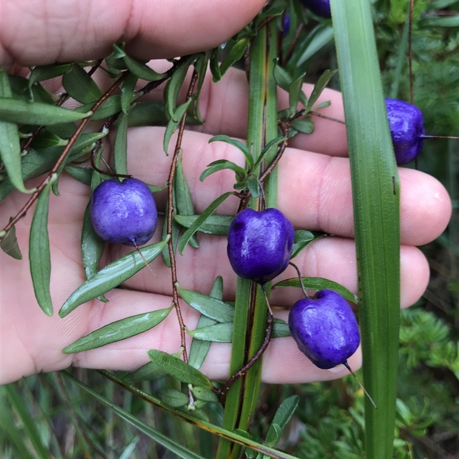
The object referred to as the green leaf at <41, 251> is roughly 3 cm long.
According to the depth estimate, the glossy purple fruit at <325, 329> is 16 cm from the camera.
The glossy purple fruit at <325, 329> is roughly 2 cm across.
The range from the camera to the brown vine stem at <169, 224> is 17 cm.
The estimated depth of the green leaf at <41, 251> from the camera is 16 cm.
